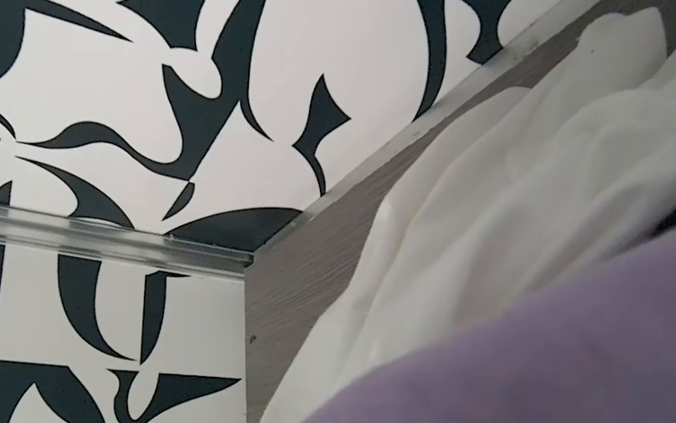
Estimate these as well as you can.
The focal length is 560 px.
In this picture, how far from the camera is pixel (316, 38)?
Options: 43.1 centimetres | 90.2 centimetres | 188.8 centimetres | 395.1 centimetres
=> 43.1 centimetres
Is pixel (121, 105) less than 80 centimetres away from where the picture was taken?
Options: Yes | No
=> Yes
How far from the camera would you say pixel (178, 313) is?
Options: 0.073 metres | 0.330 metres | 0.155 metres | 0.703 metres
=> 0.703 metres
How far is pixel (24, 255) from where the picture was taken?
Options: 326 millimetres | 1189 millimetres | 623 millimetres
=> 623 millimetres
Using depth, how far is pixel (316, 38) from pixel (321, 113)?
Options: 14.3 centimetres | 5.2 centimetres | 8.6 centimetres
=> 8.6 centimetres
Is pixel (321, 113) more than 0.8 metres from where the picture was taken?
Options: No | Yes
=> No
